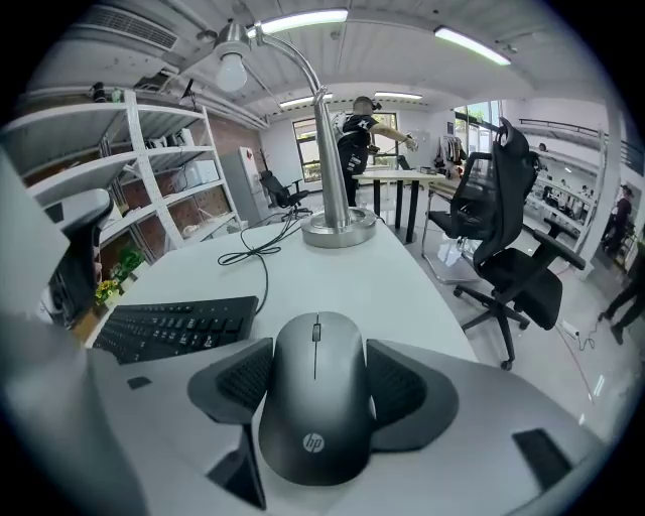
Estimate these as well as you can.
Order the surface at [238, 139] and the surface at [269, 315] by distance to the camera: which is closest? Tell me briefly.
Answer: the surface at [269, 315]
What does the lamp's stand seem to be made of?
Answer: Shiny silver metal
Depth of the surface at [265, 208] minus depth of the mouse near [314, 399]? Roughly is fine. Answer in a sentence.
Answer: It's 2.9 m farther away.
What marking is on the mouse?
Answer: The mouse has a round HP logo on it.
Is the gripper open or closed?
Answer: The gripper is partly open, with its fingers on either side of the mouse.
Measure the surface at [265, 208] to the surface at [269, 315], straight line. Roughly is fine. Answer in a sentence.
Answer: They're about 3.2 m apart.
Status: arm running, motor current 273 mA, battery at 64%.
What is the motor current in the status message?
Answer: 273 mA
